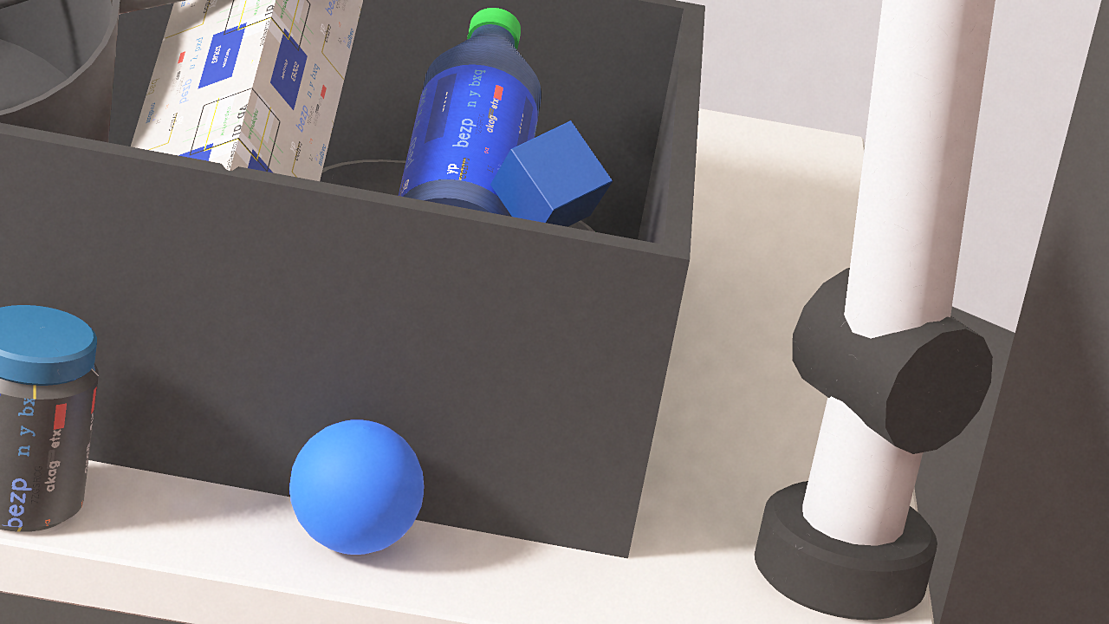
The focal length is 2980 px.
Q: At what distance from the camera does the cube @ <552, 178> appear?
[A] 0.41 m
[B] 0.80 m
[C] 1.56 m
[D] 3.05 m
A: C
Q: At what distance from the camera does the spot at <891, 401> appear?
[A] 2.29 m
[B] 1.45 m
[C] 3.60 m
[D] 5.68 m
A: B
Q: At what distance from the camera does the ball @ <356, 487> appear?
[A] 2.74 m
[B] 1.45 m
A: B
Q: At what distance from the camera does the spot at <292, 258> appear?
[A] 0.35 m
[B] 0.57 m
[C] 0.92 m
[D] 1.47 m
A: D
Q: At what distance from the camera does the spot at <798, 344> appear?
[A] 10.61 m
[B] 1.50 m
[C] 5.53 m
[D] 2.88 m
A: B
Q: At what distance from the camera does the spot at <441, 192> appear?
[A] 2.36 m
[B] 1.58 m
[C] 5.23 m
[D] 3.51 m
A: B
